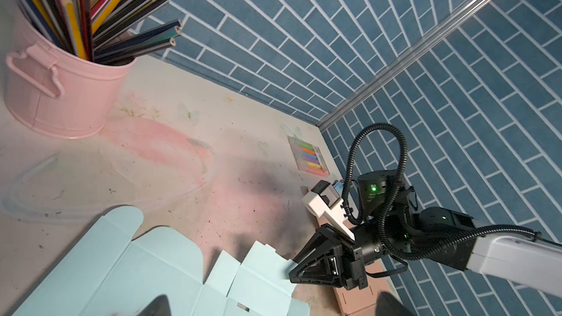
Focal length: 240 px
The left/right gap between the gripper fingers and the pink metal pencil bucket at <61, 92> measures 19.6cm left.
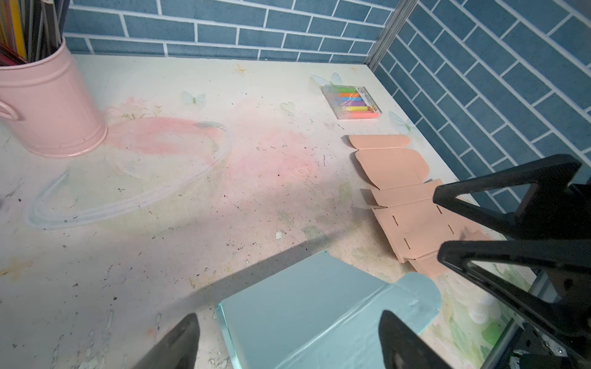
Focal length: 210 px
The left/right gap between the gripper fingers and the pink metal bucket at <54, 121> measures 26.5cm left.
